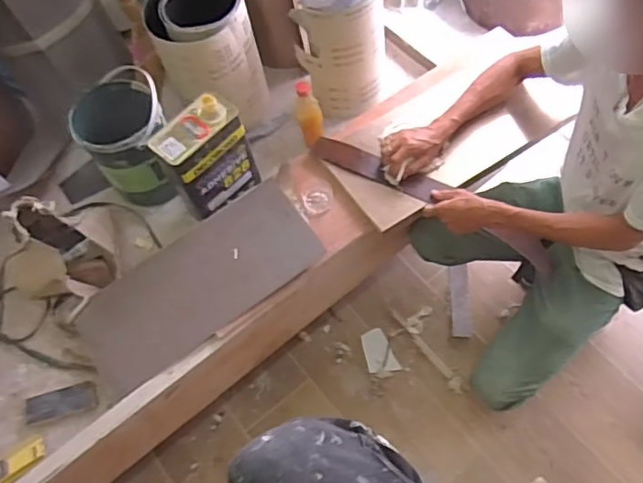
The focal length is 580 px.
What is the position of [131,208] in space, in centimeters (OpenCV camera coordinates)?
(-40.4, -6.8, 129.9)

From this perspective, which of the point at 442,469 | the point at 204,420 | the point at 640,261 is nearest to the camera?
the point at 640,261

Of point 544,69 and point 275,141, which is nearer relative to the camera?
point 544,69

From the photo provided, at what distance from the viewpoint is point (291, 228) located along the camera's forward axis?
1146 mm

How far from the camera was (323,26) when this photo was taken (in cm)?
112.2

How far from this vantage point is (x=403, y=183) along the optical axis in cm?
113.6

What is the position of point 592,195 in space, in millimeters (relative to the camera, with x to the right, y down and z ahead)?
(506, -85, 1044)

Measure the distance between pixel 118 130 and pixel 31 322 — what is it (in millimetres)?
413

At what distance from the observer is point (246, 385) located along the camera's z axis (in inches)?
55.00

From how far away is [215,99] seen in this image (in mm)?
1079

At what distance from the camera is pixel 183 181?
3.573 feet

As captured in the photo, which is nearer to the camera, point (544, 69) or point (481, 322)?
point (544, 69)

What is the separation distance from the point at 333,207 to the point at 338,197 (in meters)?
0.02

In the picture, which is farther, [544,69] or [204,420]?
[204,420]

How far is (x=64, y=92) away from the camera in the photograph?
1288 mm

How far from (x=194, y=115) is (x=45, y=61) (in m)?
0.37

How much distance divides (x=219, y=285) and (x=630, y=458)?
0.97 m

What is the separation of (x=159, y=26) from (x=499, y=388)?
972 mm

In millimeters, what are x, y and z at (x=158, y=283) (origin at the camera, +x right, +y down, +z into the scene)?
(-311, 83, 1154)

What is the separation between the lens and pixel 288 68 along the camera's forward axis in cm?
135.0

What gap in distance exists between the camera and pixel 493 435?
127.4 cm

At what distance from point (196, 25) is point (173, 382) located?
658 mm

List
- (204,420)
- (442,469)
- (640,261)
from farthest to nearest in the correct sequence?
(204,420)
(442,469)
(640,261)
